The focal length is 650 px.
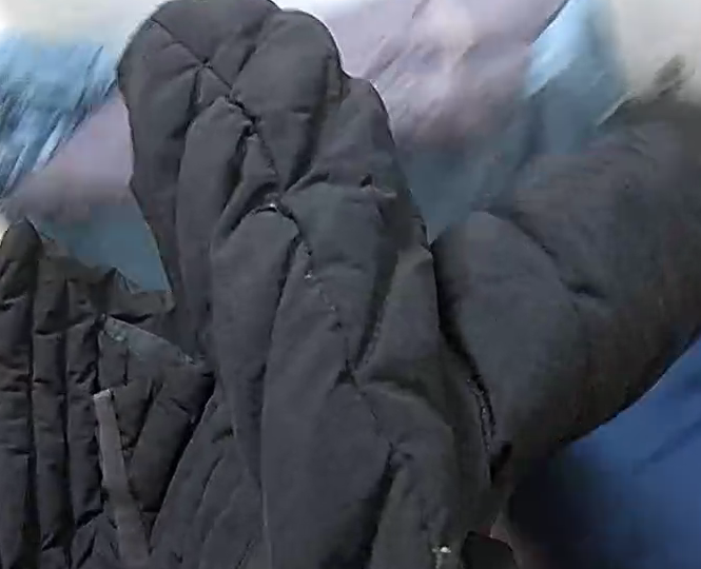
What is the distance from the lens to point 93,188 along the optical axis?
149.3 cm

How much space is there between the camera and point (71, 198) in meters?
1.546

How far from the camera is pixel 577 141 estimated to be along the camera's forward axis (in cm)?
108.6

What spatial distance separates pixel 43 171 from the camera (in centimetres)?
167.1

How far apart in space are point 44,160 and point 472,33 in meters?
1.299

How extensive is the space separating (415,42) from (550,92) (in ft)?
0.816

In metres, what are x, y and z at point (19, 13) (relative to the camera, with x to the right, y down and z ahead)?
(-1.262, -1.042, 2.091)

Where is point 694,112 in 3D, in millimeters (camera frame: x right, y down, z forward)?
(714, -370, 1194)

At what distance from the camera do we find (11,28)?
2161 millimetres

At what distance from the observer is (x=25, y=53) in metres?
1.707

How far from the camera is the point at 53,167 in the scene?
1.658 m

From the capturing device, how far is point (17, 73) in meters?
1.653

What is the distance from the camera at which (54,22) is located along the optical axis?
206.3cm

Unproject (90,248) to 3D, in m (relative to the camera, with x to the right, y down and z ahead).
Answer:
(-0.705, -0.104, 1.662)
